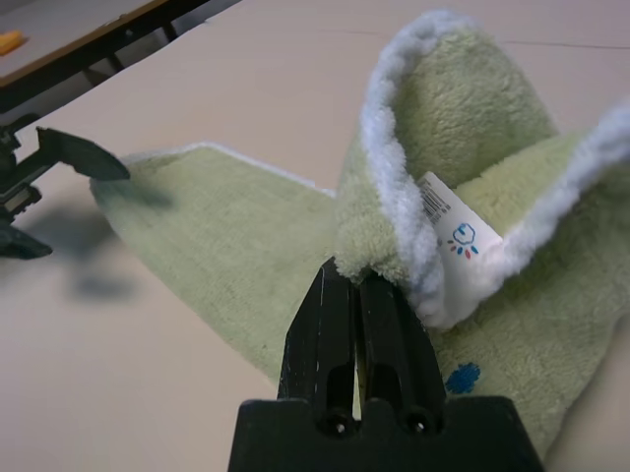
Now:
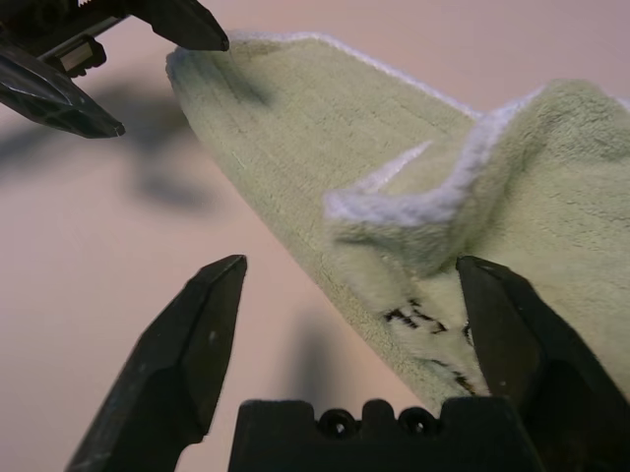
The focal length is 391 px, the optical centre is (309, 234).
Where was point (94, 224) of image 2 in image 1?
[41, 323]
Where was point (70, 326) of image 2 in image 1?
[25, 406]
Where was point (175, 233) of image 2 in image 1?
[107, 315]
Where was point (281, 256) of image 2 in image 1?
[186, 314]
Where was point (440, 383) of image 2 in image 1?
hidden
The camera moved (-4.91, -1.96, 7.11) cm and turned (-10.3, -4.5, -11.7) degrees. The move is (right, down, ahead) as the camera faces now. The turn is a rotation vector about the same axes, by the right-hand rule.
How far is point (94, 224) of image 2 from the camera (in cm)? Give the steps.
In image 1: (41, 323)
Lens distortion: small
With the camera's turn undone = (41, 323) rotated by (10.3, 4.5, 11.7) degrees = (82, 200)
Parallax in y = 200 - 224 = -24 px
Pixels from centre = 200 - 234 = -34 px
Depth = (focal length * move down - pixels from centre * move ahead) / parallax = (391 * (-1.96) - (-34) * 7.11) / (-24) = (-766.36 - (-241.74)) / (-24) = -524.62 / (-24) = 21.9 cm
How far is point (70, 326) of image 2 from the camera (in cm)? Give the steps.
In image 1: (25, 406)
Lens distortion: small
With the camera's turn undone = (25, 406) rotated by (10.3, 4.5, 11.7) degrees = (62, 270)
Parallax in y = 270 - 326 = -56 px
Pixels from centre = 270 - 234 = 36 px
Depth = (focal length * move down - pixels from centre * move ahead) / parallax = (391 * (-1.96) - 36 * 7.11) / (-56) = (-766.36 - 255.96) / (-56) = -1022.32 / (-56) = 18.3 cm
